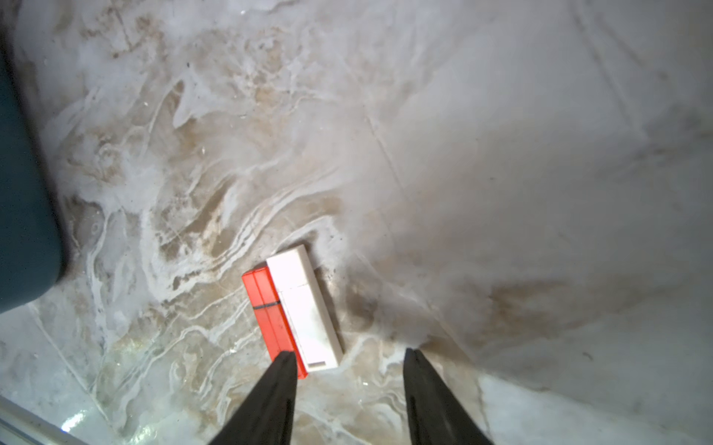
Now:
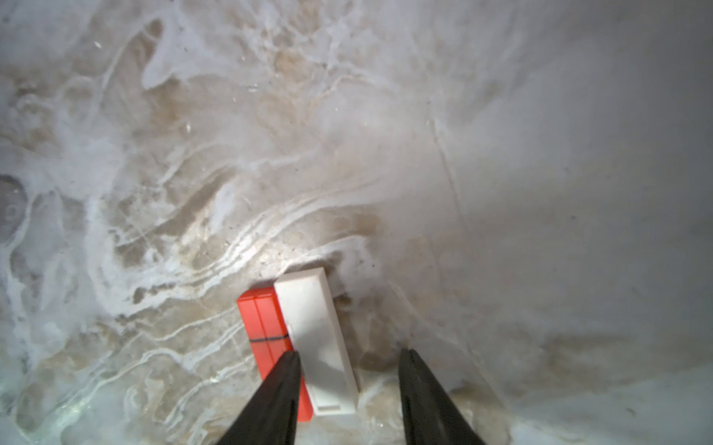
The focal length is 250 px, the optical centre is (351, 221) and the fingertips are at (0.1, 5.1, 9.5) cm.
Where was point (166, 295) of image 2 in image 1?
[195, 280]
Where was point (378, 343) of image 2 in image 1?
[353, 306]
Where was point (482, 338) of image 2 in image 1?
[437, 294]
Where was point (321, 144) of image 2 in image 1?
[292, 149]
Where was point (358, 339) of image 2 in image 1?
[337, 304]
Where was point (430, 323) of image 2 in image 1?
[392, 284]
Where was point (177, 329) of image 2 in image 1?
[204, 308]
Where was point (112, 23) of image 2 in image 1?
[154, 88]
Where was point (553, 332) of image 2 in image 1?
[497, 282]
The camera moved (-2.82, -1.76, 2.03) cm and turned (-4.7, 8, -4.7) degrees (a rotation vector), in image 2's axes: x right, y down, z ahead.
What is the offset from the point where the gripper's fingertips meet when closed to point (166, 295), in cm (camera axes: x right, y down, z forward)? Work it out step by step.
Same point in image 1: (195, 280)
Lens distortion: small
Without the rotation = (195, 280) rotated by (4.7, -8, 4.7) degrees = (140, 248)
Disparity in y = 248 - 295 = -47 px
Pixels from centre = 248 - 221 = 27 px
Depth = (focal length · move down - pixels from centre · move ahead) / disparity = (250 · (-1.76) - 27 · 2.03) / (-47) = (-440 - 54.81) / (-47) = -494.81 / (-47) = 10.5 cm
Right of the camera ≈ -7.8 cm
Down from the camera ≈ 2.9 cm
Offset = (right, down, depth) - fingertips = (-7.8, 2.9, 10.5) - (0.1, 5.1, 9.5) = (-7.9, -2.2, 1.0) cm
Between the fingers? no
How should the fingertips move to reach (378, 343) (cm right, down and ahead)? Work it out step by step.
Same point in image 1: (353, 306)
Lens distortion: small
Without the rotation = (353, 306) rotated by (4.7, -8, 4.7) degrees = (312, 283)
Disparity in x = 312 - 378 = -66 px
Pixels from centre = 312 - 351 = -39 px
Depth = (focal length · move right - pixels from centre · move ahead) / disparity = (250 · (-2.82) - (-39) · 2.03) / (-66) = (-705 - (-79.17)) / (-66) = -625.83 / (-66) = 9.5 cm
Right of the camera ≈ 1.0 cm
Down from the camera ≈ 4.3 cm
Offset = (right, down, depth) - fingertips = (1.0, 4.3, 9.5) - (0.1, 5.1, 9.5) = (0.9, -0.8, 0.0) cm
Between the fingers? yes
